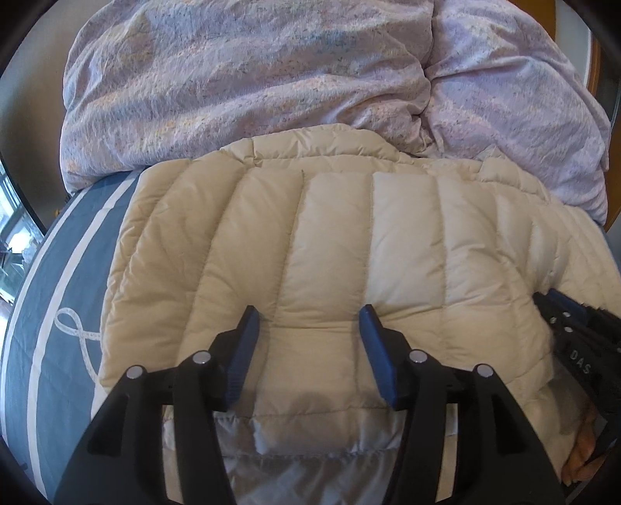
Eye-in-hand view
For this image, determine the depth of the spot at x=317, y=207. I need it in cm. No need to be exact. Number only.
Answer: 15
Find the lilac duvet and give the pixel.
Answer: x=252, y=78
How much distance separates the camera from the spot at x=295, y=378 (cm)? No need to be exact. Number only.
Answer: 10
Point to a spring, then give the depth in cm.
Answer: No spring in this image
